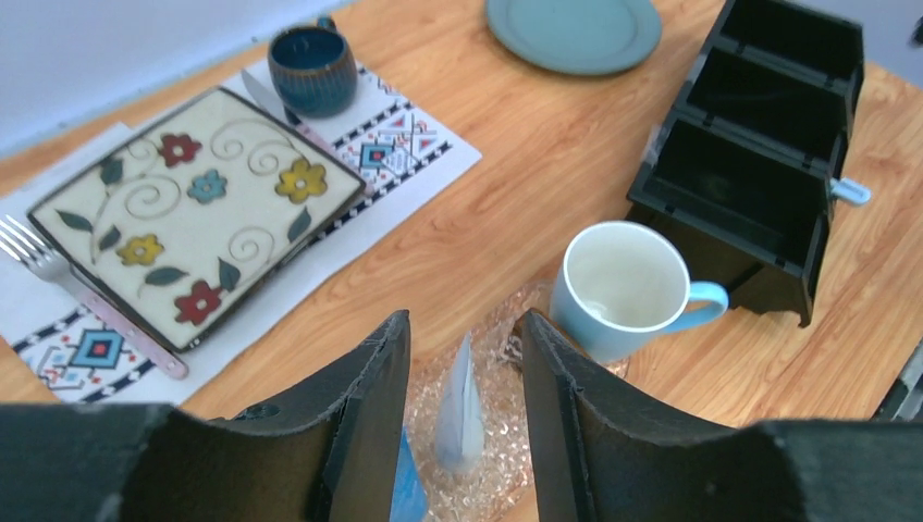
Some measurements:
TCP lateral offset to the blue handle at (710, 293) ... Right 16.0cm
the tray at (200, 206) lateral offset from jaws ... Left 24.5cm
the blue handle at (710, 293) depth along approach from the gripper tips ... 10.1cm
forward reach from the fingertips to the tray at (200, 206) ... 22.9cm
